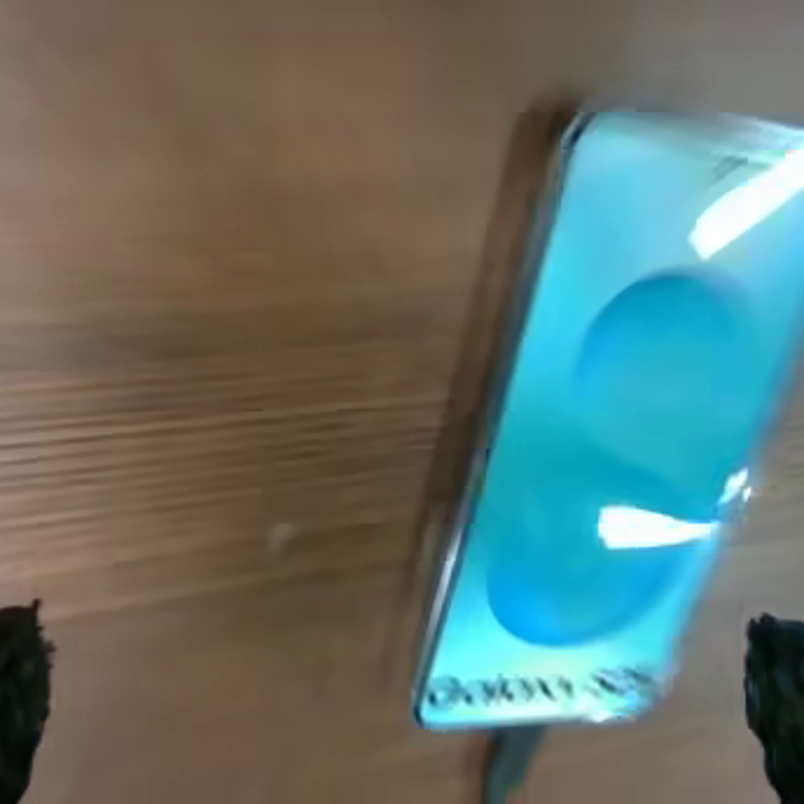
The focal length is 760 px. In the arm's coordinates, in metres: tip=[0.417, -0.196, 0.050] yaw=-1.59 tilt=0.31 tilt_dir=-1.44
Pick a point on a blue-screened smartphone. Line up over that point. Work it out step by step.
Blue-screened smartphone: at (699, 209)
Where the gripper would land: (317, 444)
Gap right in the picture: about 0.070 m
Gap up in the picture: about 0.044 m
Picture right, in the arm's axes = (cos(yaw), sin(yaw)) = (cos(-1.59), sin(-1.59)) = (-0.019, -1.000)
Picture up, in the arm's axes = (-sin(yaw), cos(yaw)) = (1.000, -0.019)
Move = gap right * picture right + gap up * picture up = 0.070 * (-0.019, -1.000) + 0.044 * (1.000, -0.019) = (0.043, -0.071) m
Target = tip + move = (0.417, -0.196) + (0.043, -0.071) = (0.460, -0.267) m
Length of the move = sqrt(0.043^2 + (-0.071)^2) = 0.083 m
Lined up to begin with (within 0.02 m)? 0.083 >= 0.02, so no
